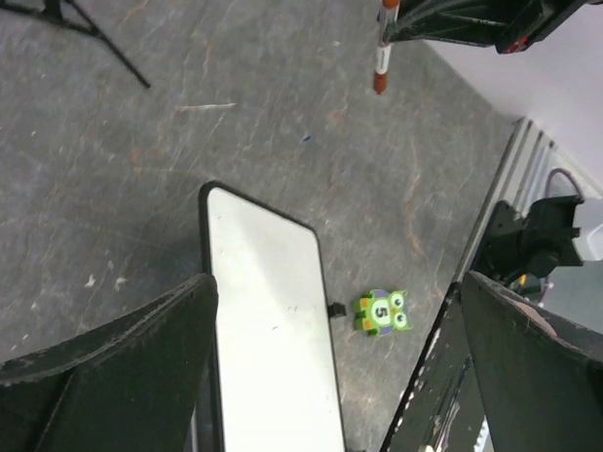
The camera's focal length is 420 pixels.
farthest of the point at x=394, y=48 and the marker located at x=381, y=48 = point at x=394, y=48
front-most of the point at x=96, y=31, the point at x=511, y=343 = point at x=511, y=343
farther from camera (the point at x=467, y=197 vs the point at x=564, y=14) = point at x=467, y=197
